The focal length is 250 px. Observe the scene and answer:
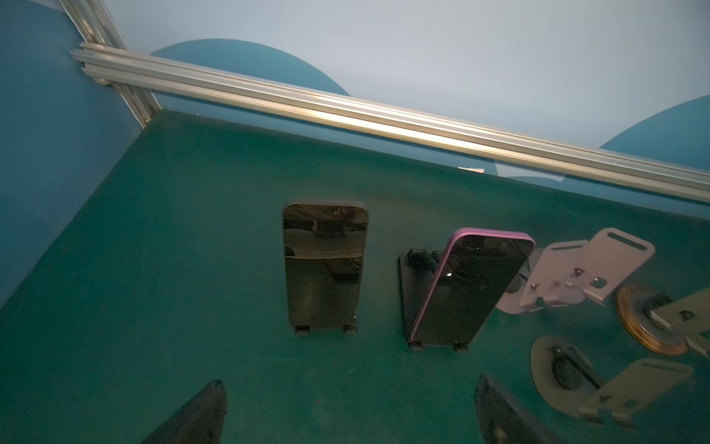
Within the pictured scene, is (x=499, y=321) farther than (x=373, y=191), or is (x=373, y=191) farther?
(x=373, y=191)

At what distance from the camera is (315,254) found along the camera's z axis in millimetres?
215

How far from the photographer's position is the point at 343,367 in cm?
27.9

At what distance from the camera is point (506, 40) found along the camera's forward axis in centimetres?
30.2

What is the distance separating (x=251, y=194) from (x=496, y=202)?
400mm

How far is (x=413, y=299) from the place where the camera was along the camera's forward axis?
31.7 cm

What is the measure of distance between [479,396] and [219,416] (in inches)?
3.67

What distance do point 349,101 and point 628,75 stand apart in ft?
1.146

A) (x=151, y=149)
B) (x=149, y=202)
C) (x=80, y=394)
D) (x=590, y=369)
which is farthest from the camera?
(x=151, y=149)

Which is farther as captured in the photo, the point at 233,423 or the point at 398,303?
the point at 398,303

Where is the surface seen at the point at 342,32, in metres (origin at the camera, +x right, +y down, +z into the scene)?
(-0.009, -0.259, 0.323)

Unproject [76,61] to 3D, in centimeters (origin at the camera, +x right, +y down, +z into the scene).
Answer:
(-38.2, -24.3, 35.0)

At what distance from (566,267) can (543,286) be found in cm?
3.0

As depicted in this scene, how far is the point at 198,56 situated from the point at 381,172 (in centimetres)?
32.6

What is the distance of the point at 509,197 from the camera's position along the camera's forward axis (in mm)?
431

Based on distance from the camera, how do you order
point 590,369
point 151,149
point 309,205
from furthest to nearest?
point 151,149 → point 590,369 → point 309,205

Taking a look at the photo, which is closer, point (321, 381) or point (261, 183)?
point (321, 381)

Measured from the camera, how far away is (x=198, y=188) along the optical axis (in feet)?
1.209

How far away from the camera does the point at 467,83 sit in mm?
346

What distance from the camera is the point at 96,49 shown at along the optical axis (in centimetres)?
35.1

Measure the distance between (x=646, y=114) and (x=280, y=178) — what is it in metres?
0.522

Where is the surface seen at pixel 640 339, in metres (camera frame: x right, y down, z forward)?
(0.385, 0.113, 0.327)

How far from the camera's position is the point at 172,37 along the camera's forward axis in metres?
0.363
